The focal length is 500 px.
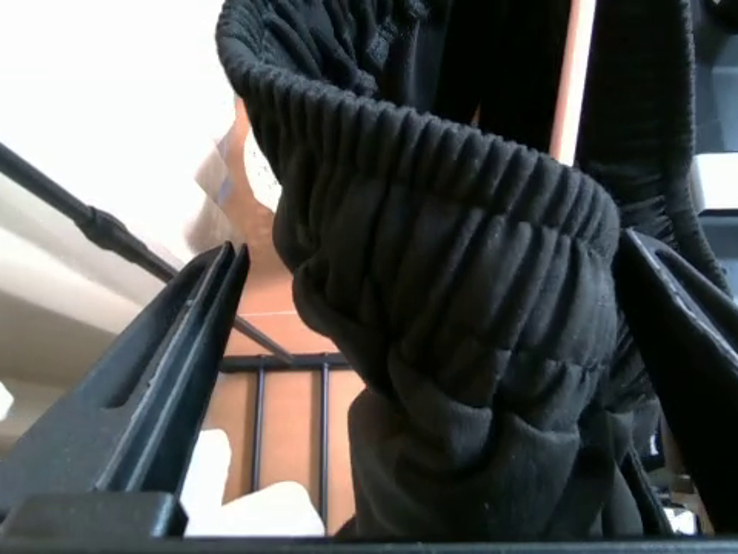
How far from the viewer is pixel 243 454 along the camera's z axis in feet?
4.007

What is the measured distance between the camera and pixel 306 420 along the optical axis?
1.237 meters

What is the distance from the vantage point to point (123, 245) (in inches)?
21.75

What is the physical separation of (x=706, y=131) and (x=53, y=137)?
2.663 feet

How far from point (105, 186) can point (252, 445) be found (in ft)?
2.265

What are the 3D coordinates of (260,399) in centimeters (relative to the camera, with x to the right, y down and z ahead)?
(-26.8, 30.5, 126.0)

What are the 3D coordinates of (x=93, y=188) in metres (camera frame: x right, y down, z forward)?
(-0.447, -0.144, 0.830)

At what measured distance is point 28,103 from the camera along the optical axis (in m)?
0.689

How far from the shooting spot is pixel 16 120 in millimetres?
678

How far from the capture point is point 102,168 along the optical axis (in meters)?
0.842

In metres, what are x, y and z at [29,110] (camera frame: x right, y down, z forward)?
(-0.458, -0.226, 0.694)

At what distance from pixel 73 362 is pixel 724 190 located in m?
0.882

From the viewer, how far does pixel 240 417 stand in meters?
1.254

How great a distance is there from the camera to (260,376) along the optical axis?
1.280m

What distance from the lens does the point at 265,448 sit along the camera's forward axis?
4.014 ft
